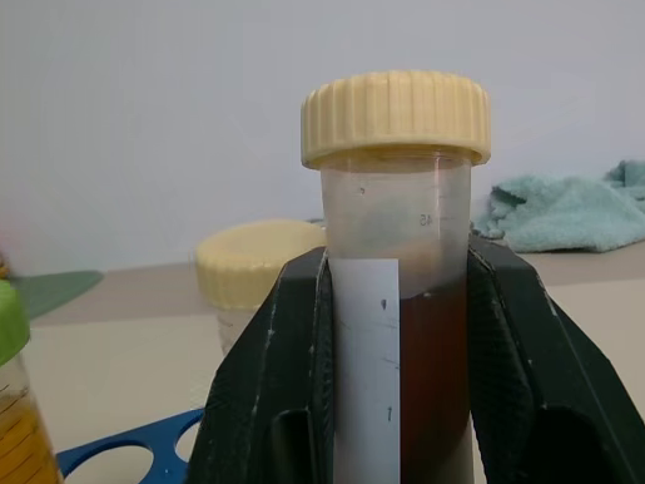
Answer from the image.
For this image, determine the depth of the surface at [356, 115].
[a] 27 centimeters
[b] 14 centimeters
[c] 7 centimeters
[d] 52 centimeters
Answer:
[c]
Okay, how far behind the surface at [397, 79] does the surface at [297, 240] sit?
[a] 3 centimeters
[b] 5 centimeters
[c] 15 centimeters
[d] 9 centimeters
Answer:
[b]
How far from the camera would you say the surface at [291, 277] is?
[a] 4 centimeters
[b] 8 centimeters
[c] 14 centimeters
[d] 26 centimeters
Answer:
[b]
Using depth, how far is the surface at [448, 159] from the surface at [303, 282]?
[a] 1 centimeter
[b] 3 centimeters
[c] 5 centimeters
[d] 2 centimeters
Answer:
[b]
